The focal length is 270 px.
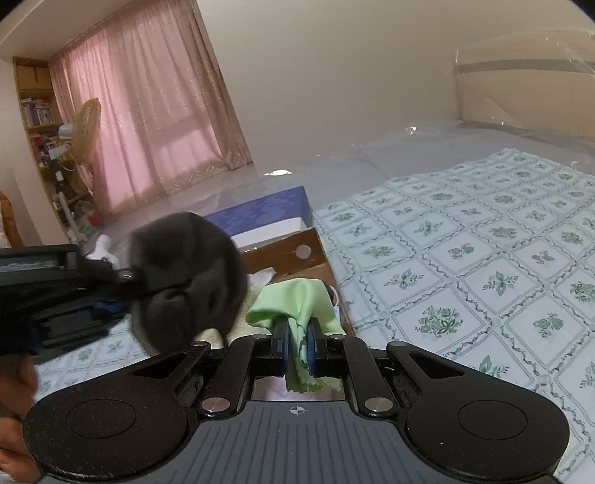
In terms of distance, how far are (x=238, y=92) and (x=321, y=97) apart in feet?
1.293

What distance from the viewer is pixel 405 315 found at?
298 mm

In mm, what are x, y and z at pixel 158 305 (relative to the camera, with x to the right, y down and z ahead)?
(-73, 25, 133)

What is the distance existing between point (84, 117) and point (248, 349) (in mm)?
1910

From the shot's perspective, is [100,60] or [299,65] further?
[100,60]

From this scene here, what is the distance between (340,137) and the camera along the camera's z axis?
1.259 m

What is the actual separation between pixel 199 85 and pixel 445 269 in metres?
2.018

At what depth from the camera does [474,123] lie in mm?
1139

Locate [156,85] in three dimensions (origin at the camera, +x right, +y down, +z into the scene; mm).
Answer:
(-1043, -1287, 1590)

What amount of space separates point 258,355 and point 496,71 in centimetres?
155.3

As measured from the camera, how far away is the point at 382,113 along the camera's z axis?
122.4 cm

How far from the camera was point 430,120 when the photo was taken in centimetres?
125.5

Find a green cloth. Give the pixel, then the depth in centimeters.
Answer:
(298, 298), 14.9 centimeters

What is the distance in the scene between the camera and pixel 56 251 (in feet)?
0.274

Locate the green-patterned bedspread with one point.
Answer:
[464, 267]

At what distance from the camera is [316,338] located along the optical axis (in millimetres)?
105

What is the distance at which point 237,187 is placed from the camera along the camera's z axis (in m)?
1.156

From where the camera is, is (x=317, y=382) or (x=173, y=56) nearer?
(x=317, y=382)

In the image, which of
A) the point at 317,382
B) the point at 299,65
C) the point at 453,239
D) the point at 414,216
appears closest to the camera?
the point at 317,382
